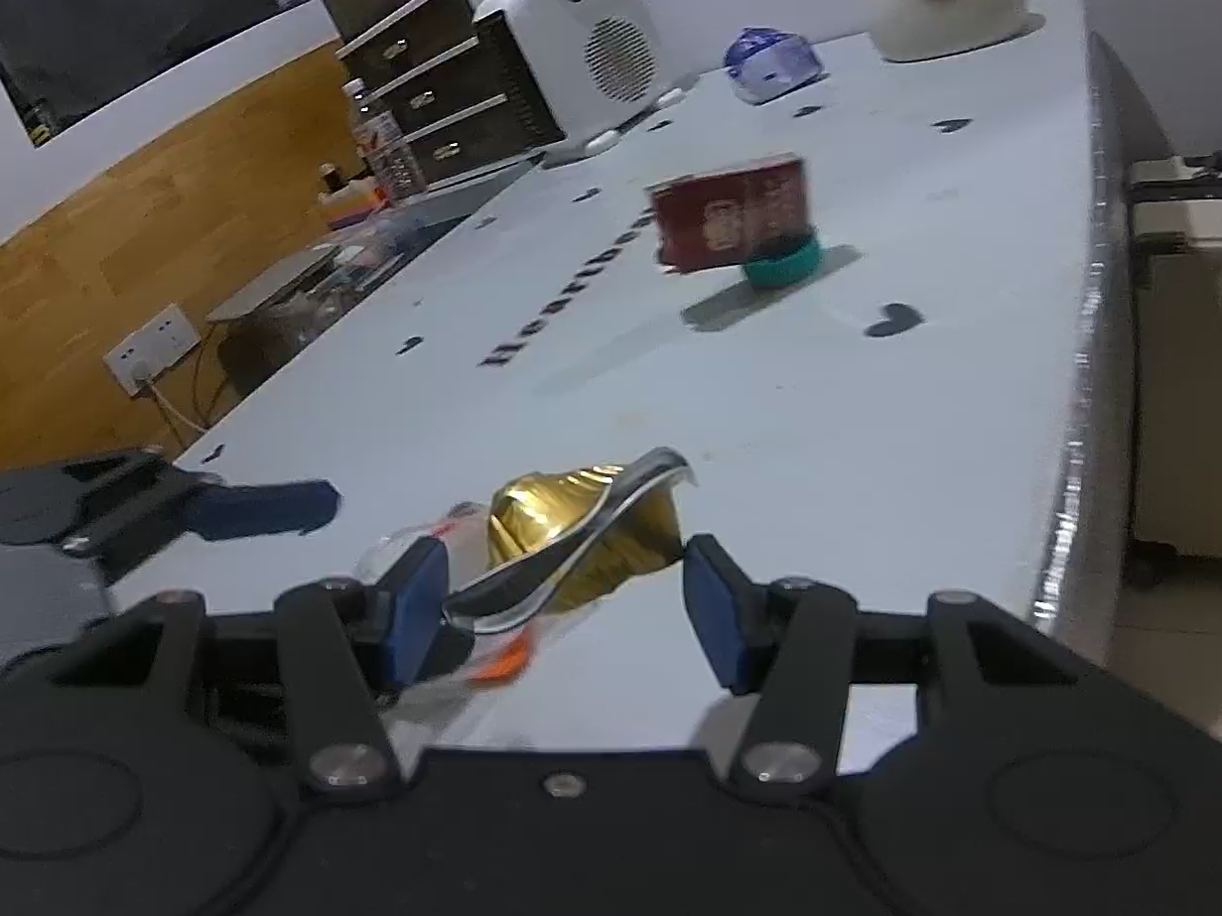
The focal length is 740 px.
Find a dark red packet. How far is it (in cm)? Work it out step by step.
Position in the image: (729, 211)
Endpoints: (722, 171), (741, 264)
Size in the image = sqrt((741 - 722)^2 + (264 - 171)^2) = 95 px
Physical size ≈ 5.2 cm
Distance from the camera = focal length * physical size / size in the image = 740 * 5.2 / 95 = 40.5 cm
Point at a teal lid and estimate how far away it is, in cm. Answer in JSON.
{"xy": [783, 261], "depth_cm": 39.3}
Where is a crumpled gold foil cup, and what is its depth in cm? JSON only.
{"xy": [544, 511], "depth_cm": 14.4}
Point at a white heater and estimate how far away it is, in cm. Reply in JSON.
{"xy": [585, 53], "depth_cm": 85.3}
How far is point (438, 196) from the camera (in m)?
1.093
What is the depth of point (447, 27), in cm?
98.0
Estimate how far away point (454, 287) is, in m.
0.683
